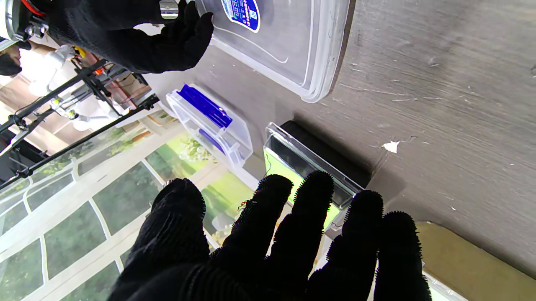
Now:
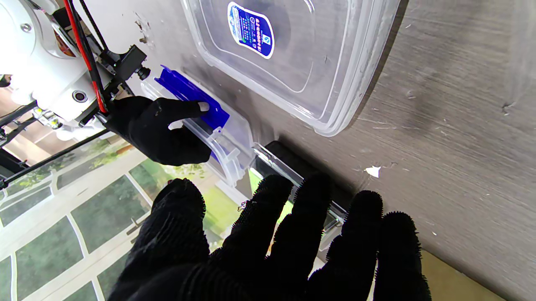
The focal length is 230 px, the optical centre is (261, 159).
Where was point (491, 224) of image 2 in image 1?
[514, 195]
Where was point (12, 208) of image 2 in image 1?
[38, 194]
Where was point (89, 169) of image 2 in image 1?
[107, 156]
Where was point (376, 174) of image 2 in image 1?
[394, 150]
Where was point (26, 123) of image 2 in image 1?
[45, 114]
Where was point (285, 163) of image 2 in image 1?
[300, 142]
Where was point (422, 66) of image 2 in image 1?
[447, 30]
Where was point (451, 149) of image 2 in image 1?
[474, 118]
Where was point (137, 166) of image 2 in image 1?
[153, 153]
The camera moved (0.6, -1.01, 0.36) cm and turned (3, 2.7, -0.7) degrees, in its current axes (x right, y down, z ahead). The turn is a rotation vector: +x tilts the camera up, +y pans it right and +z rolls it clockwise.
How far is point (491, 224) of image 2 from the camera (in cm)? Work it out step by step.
In image 1: (514, 195)
Lens distortion: too large to triangulate
Depth by eye ≈ 16.1 cm
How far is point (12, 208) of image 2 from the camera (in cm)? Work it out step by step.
In image 1: (38, 194)
Lens distortion: too large to triangulate
Depth by eye ≈ 79.6 cm
